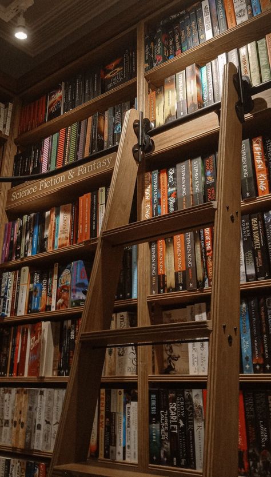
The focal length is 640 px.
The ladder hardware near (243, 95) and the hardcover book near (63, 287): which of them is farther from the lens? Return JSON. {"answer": "hardcover book"}
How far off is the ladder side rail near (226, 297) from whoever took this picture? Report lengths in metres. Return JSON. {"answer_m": 1.66}
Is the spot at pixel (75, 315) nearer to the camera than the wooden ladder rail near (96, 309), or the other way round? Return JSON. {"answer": "wooden ladder rail near (96, 309)"}
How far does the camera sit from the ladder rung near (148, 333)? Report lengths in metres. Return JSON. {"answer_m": 1.68}
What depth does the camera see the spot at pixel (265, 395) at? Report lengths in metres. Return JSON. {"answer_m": 1.96}
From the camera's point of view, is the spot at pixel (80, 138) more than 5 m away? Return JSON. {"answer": false}
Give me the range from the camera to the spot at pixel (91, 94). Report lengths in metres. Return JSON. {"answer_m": 2.89}
